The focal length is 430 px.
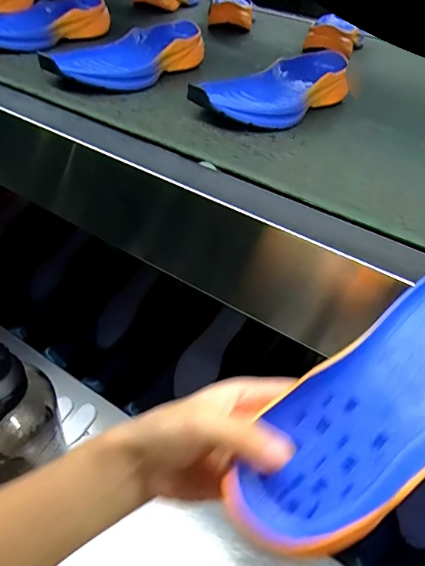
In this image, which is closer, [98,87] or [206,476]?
[206,476]

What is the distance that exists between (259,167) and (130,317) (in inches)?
19.76

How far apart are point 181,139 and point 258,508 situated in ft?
1.051

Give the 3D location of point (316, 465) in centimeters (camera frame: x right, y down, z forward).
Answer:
(5.7, 10.1, 23.9)

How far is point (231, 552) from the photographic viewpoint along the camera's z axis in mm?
529

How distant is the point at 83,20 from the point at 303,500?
706mm

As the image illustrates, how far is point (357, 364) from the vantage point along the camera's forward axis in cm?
24.8

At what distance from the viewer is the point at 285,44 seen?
792mm

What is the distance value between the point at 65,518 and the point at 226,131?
1.190 ft

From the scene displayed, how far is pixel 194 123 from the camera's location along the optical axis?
44.9cm

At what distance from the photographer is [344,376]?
0.248 m

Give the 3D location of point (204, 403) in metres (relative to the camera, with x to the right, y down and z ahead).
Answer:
(-0.005, 0.072, 0.261)

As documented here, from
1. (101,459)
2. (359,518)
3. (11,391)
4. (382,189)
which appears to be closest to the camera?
(359,518)

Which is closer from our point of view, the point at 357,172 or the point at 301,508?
the point at 301,508

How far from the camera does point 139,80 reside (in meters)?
0.512

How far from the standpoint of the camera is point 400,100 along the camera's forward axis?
0.601 metres

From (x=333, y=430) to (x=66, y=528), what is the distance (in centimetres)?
17.3

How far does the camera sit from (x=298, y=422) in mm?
249

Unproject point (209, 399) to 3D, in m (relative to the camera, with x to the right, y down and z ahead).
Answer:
(-0.002, 0.071, 0.264)

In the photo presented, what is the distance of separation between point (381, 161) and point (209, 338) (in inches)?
17.27

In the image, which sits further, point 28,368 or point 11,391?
point 28,368

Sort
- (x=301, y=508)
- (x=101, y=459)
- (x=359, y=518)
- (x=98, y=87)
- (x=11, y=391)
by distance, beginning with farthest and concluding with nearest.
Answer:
(x=98, y=87), (x=11, y=391), (x=101, y=459), (x=301, y=508), (x=359, y=518)

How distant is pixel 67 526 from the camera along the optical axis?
267 mm
